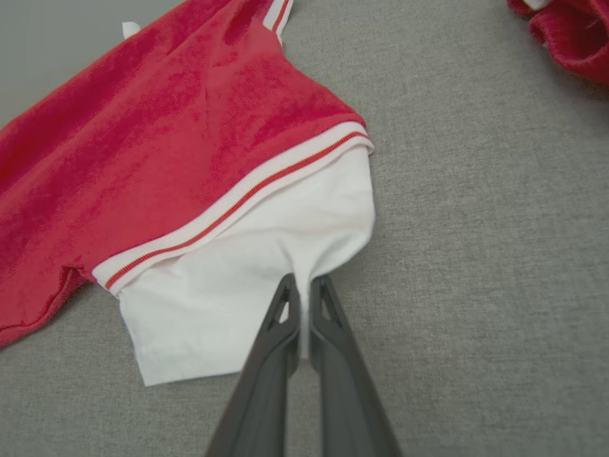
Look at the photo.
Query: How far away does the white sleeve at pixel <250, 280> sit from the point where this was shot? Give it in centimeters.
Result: Roughly 11.7 cm.
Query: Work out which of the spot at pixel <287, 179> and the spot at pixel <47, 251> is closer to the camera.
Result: Looks like the spot at pixel <287, 179>.
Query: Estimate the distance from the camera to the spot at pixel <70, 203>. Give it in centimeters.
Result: That's 19.3 cm.
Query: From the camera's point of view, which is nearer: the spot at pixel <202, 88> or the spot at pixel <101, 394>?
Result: I'd say the spot at pixel <101, 394>.
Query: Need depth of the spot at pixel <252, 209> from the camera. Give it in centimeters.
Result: That's 15.1 cm.
